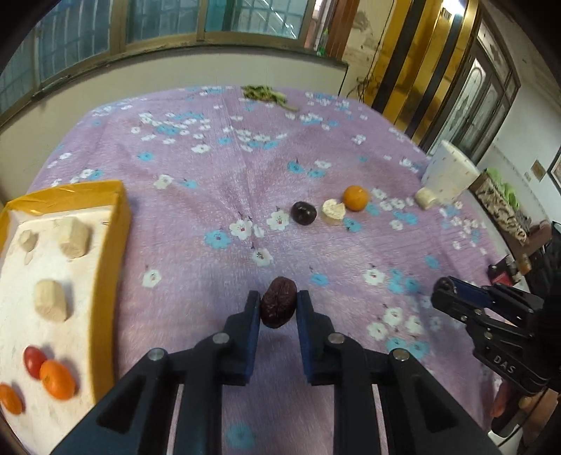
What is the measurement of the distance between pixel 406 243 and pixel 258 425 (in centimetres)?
25.4

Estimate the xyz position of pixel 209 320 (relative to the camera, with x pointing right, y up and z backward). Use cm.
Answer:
(-5.2, -6.1, -15.1)

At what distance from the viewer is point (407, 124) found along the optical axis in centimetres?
109.4

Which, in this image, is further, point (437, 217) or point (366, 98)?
point (366, 98)

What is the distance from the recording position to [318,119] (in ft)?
1.350

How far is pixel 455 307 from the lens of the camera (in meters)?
0.123

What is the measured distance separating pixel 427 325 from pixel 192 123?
459mm

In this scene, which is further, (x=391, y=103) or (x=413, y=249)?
(x=391, y=103)

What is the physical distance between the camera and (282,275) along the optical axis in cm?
18.5

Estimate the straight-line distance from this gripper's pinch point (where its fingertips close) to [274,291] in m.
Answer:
0.017

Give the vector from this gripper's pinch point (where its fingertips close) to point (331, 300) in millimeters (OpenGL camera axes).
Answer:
(48, -17, -49)

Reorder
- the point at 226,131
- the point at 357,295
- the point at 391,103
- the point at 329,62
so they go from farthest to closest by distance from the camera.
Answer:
the point at 391,103, the point at 329,62, the point at 226,131, the point at 357,295

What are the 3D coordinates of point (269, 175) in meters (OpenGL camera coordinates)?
(-0.009, 0.081, -0.258)

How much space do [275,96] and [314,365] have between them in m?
0.529

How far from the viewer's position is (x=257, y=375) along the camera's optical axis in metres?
0.134

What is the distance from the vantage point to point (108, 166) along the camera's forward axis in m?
0.229

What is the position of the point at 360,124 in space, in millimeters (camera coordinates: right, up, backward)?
(213, 298, -462)

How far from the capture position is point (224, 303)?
0.162 metres

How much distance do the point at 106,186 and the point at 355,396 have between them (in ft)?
0.816

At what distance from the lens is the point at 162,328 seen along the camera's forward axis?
13.9cm

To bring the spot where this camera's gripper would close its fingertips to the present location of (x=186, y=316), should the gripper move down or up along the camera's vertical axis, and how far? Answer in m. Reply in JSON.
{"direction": "down", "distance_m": 0.024}

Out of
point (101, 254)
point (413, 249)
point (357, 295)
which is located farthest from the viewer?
point (413, 249)

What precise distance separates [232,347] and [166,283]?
115 mm

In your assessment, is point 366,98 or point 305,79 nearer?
point 305,79

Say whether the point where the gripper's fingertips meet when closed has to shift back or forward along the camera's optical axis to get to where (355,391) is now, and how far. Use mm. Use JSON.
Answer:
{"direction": "back", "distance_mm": 80}

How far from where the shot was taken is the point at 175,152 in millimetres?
263

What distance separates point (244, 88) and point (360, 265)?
20.49 inches
